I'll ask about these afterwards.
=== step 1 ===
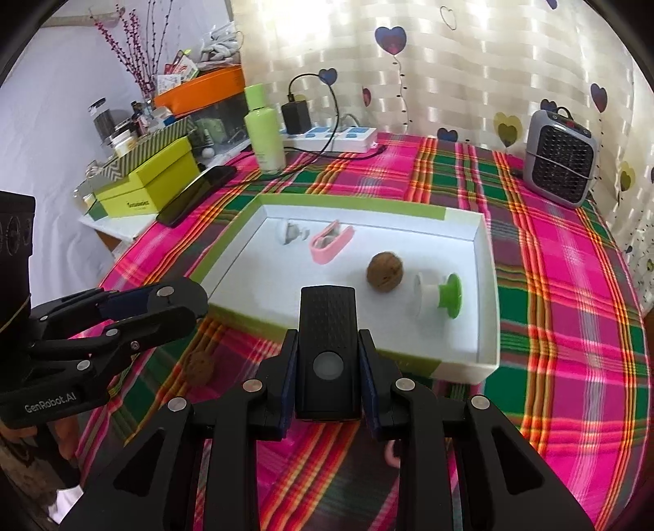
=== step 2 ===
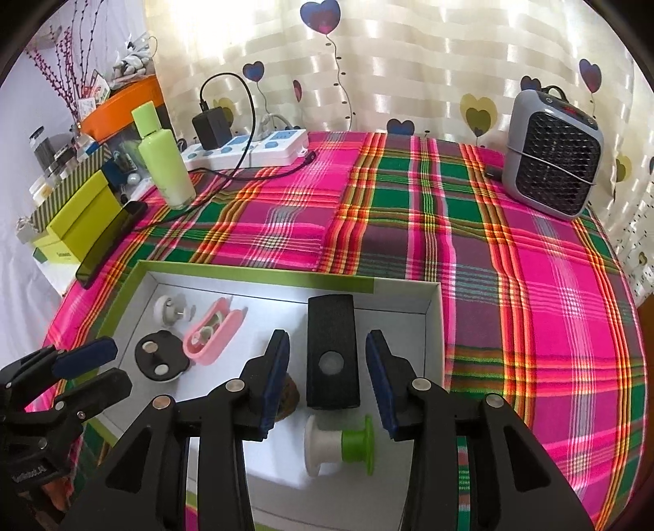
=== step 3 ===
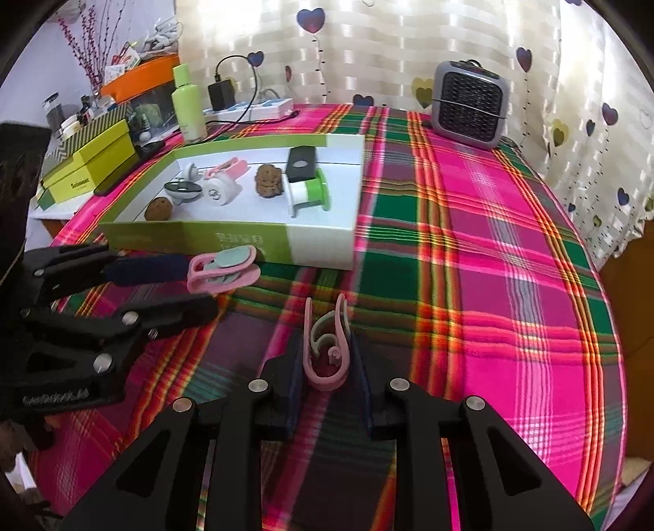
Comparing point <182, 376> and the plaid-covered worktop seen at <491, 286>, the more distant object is the plaid-covered worktop seen at <491, 286>.
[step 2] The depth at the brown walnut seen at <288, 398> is 118mm.
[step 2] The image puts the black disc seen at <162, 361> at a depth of 141mm.
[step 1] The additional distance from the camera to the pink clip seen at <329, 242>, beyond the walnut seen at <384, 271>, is 50mm.
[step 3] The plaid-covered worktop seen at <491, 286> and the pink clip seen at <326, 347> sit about 119mm from each other.
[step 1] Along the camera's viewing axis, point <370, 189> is 305mm out.
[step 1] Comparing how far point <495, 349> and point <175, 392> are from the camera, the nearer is point <495, 349>.
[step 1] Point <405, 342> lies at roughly 170mm from the camera.
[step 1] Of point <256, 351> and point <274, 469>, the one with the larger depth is point <256, 351>.
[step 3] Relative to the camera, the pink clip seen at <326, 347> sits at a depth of 119mm.
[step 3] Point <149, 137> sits 470mm from the camera.
